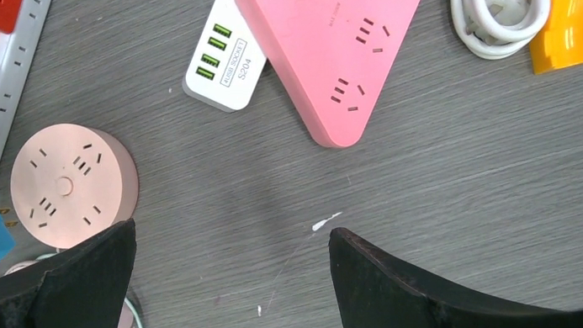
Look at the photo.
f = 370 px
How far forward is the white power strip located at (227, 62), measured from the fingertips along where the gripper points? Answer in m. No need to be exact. The white power strip located at (227, 62) is 0.15 m ahead.
